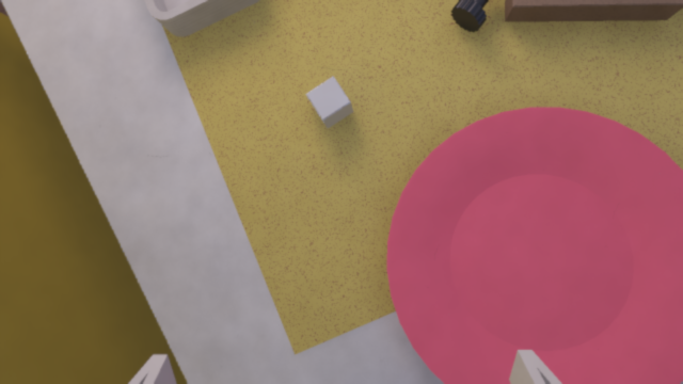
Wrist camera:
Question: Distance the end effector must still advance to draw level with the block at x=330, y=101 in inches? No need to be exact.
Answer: roughly 10 inches

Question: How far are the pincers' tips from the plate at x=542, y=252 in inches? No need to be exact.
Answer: roughly 11 inches

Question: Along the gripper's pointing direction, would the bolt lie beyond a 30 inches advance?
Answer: no

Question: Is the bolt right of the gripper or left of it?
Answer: right

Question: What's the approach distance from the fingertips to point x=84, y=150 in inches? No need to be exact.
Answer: roughly 12 inches

